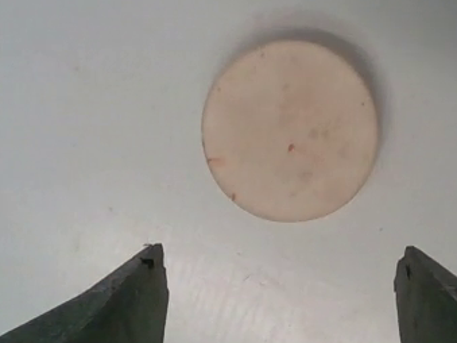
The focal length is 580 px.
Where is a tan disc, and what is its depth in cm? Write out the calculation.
Pixel: (289, 108)
Opposite edges: (290, 41), (290, 220)
Apparent span = 220 - 41 = 179 px
True span: about 8.6 cm
Depth = focal length * true span / apparent span = 580 * 8.6 / 179 = 27.9 cm
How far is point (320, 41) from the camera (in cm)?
28.2
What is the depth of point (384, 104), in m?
0.281
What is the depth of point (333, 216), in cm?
29.4
